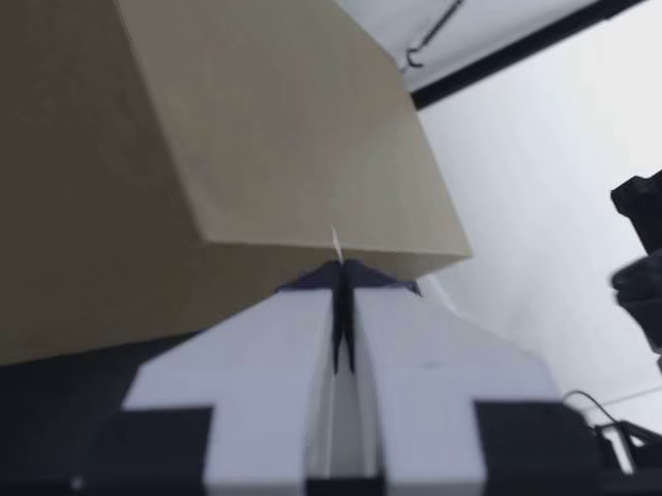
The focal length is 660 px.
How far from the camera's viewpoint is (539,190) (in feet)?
2.488

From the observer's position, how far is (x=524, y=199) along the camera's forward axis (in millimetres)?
767

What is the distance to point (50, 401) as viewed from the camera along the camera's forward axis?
10.38 inches

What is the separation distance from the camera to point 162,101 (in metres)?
0.188

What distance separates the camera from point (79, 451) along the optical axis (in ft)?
0.876

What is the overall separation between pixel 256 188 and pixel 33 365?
0.409 feet

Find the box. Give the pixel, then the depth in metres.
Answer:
[259,134], 0.239 metres

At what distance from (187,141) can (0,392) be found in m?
0.131

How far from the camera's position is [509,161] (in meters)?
0.752

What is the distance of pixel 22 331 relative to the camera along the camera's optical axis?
0.736 ft

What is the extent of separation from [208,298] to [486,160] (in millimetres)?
544

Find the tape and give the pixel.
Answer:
[337, 243]

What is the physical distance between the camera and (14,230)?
202 mm

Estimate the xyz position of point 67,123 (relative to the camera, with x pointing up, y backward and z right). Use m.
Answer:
(0.036, -0.194, -0.083)

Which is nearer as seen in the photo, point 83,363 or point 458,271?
point 83,363

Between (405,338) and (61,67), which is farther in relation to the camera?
(61,67)

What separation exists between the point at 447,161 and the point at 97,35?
60.6 centimetres

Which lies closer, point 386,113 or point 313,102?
point 313,102

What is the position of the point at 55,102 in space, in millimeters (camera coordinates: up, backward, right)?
(42, -195, -88)
